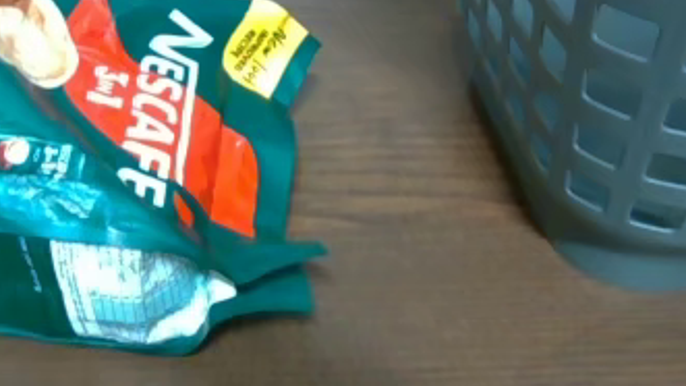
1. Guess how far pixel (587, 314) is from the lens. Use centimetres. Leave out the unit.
29
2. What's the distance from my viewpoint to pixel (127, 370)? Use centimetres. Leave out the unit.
26
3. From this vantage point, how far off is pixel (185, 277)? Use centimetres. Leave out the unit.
24
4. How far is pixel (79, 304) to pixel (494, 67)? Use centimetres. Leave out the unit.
23
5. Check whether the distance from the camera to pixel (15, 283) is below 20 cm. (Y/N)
N
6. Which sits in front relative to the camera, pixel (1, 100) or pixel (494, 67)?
pixel (1, 100)
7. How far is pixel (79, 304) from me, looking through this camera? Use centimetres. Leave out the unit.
25
